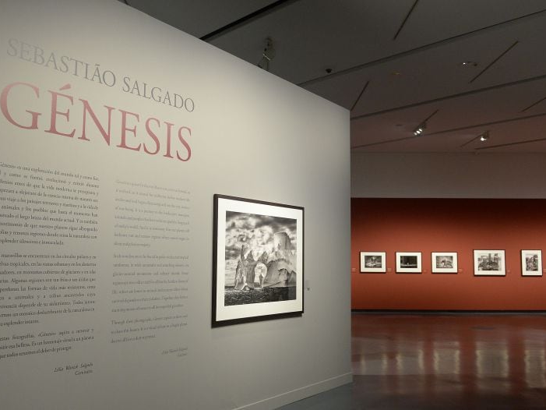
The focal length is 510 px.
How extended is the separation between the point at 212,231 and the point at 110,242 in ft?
4.63

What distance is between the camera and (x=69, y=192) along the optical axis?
476cm

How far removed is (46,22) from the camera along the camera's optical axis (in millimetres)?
4713

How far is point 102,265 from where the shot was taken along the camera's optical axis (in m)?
4.96

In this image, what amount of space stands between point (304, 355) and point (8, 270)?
4471 mm

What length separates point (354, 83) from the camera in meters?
11.0

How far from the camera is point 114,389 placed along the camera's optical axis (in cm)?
499

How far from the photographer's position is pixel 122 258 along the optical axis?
16.9 ft

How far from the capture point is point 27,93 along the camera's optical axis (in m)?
4.53

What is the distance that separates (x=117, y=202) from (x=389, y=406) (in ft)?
15.2

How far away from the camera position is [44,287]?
14.8ft

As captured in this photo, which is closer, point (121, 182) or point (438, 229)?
point (121, 182)

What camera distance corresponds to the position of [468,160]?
18.3 m

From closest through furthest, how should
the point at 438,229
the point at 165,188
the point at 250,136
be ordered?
the point at 165,188 < the point at 250,136 < the point at 438,229

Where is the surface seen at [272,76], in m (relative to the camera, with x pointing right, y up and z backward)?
(-0.01, 1.82, -7.24)

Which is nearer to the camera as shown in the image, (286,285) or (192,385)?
(192,385)

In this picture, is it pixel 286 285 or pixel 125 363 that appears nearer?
pixel 125 363

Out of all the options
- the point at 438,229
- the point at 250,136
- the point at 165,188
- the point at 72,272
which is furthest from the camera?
the point at 438,229

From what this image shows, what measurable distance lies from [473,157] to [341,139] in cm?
1144

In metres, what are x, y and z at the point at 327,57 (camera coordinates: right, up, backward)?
(1.02, 2.76, -9.49)

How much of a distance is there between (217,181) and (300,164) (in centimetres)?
173

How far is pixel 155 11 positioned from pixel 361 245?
12.7 meters

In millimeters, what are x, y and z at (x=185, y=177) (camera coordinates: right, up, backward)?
(-1010, 320, -5913)
